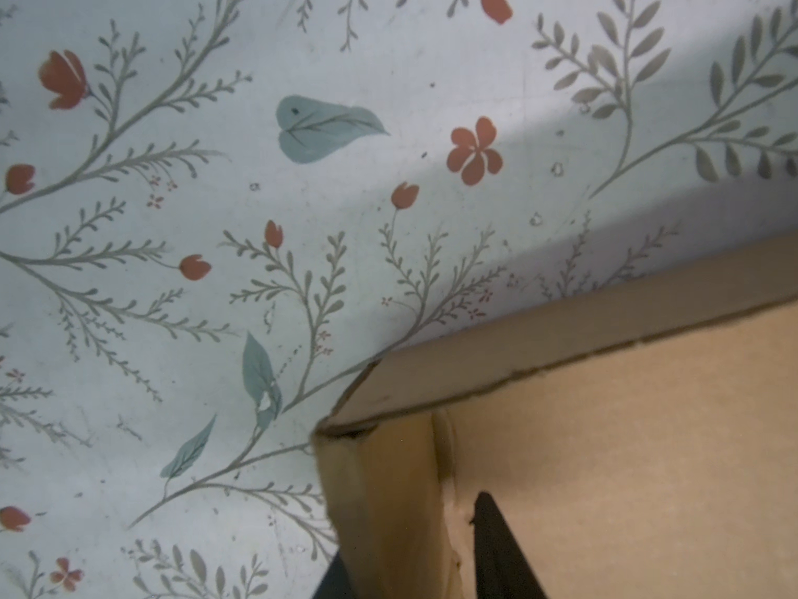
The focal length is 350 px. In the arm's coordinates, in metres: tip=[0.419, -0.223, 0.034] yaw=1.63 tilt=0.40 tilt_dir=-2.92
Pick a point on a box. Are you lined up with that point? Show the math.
Box: pixel (685, 421)
Spot straight below the gripper: (428, 476)
Error right in the picture ≈ 0.075 m
Error up in the picture ≈ 0.021 m
Picture right, in the arm's axes = (cos(yaw), sin(yaw)) = (cos(1.63), sin(1.63)) = (-0.059, 0.998)
Picture up, in the arm's axes = (-sin(yaw), cos(yaw)) = (-0.998, -0.059)
Move = error right × picture right + error up × picture up = 0.075 × (-0.059, 0.998) + 0.021 × (-0.998, -0.059) = (-0.025, 0.074) m
New position = tip + move = (0.419, -0.223) + (-0.025, 0.074) = (0.394, -0.149) m
Distance to move = √((-0.025)² + 0.074²) = 0.078 m
Lined up (within 0.02 m)? 0.078 ≥ 0.02, so no
